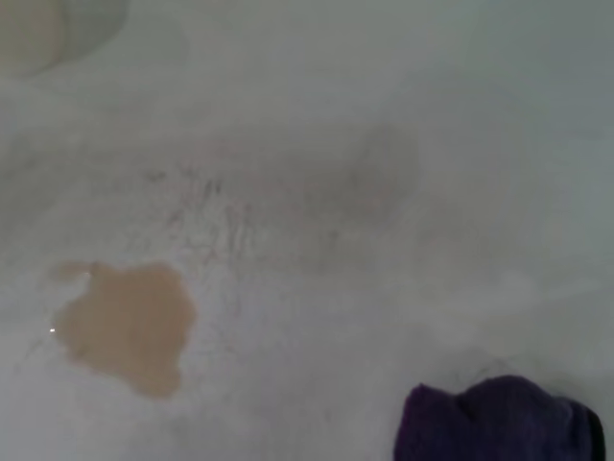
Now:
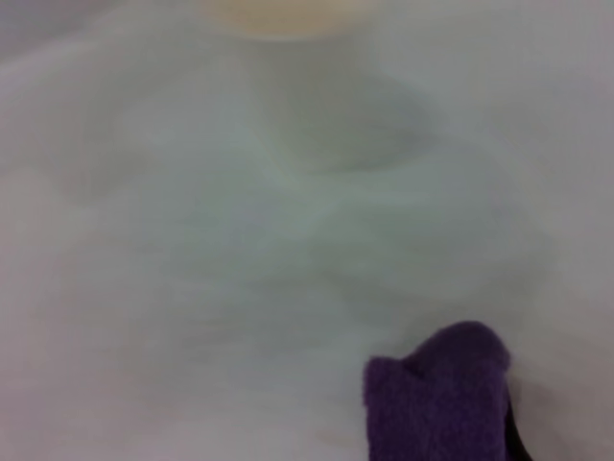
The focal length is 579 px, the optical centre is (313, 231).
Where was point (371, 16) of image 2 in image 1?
out of view
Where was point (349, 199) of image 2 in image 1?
[37, 93]
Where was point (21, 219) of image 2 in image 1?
out of view
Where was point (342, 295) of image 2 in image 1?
[44, 170]
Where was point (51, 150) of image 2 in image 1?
out of view
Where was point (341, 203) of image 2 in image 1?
[30, 98]
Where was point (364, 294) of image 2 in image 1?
[61, 163]
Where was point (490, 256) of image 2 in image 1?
[158, 104]
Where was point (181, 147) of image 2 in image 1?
out of view
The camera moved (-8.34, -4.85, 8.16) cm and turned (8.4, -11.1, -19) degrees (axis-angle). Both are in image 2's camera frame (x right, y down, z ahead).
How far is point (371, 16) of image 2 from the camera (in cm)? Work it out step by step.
In image 1: out of view, so can't triangulate
Depth ≈ 38.1 cm
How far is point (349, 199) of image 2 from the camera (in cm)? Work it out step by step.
In image 1: (37, 93)
Lens distortion: small
Without the rotation = (37, 93) rotated by (-8.4, 11.1, 19) degrees = (209, 128)
Disparity in x = 209 - 349 = -140 px
Pixels from centre = 209 - 313 = -104 px
Depth = (focal length · move right - pixels from centre · move ahead) / disparity = (579 · (-8.34) - (-104) · 8.16) / (-140) = (-4828.86 - (-848.64)) / (-140) = -3980.22 / (-140) = 28.4 cm
